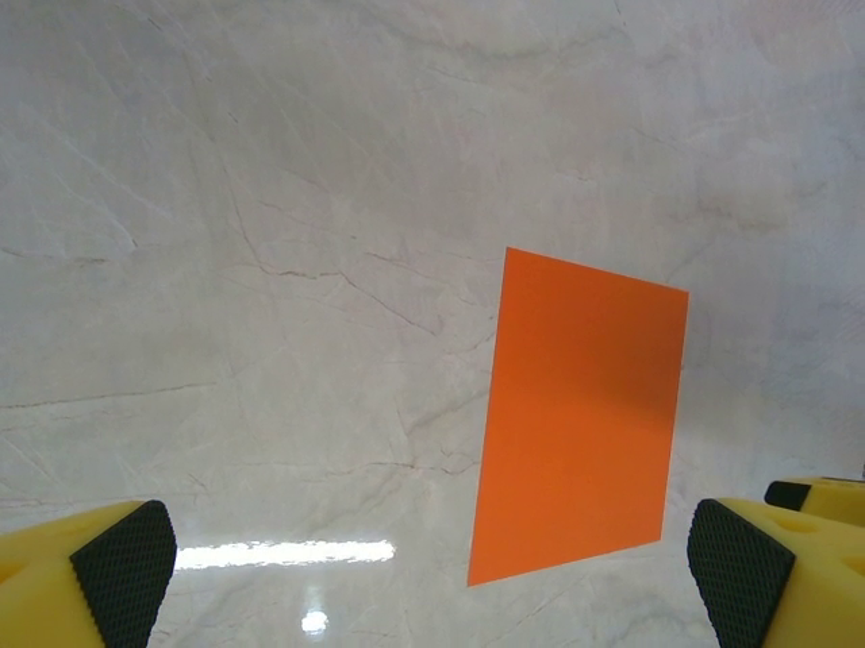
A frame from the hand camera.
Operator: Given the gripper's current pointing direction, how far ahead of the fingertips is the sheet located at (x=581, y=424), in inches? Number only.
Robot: 8.2
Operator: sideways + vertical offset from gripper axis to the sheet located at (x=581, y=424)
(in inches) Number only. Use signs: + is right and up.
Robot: +4.0, -5.3
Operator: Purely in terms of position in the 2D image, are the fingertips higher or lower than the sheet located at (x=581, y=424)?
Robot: lower
